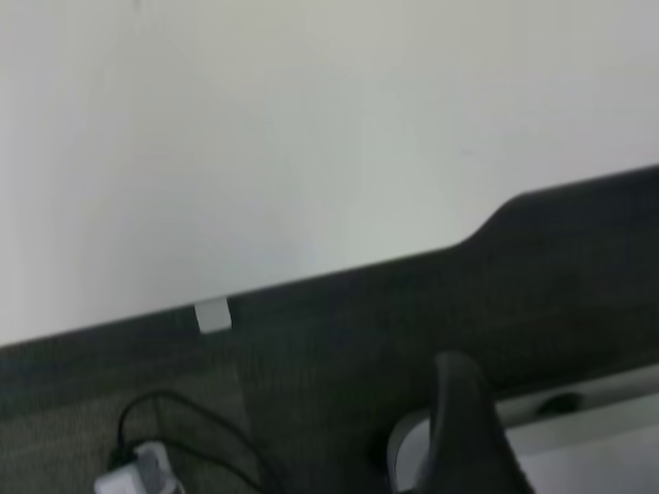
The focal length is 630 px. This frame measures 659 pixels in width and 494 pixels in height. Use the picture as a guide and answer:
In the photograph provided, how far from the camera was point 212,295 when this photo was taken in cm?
44.3

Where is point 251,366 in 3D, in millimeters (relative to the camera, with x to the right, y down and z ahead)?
(-176, 234, 1310)

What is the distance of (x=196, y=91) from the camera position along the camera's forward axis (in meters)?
0.456

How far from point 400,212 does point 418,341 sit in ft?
2.999

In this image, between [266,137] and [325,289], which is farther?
[325,289]

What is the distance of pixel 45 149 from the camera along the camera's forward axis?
1.469 feet

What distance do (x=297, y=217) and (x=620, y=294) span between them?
44.11 inches

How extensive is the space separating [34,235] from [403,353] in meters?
0.979

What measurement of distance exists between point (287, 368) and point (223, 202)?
0.907 m

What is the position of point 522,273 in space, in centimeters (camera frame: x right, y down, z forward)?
(40.0, 4.0, 136.1)

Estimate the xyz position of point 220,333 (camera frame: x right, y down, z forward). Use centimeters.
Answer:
(-24.1, 16.6, 131.4)

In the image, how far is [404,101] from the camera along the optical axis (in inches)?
18.17

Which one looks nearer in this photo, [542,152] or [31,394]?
[542,152]

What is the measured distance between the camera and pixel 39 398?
4.207 ft

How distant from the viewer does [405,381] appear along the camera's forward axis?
1323 millimetres

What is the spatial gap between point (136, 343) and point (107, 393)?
11.4cm

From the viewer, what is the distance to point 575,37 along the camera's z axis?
471 mm

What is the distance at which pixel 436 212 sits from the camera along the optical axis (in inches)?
17.90

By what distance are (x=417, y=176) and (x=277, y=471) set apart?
0.990 m

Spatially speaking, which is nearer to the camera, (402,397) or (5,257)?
(5,257)

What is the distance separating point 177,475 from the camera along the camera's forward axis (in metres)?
1.286
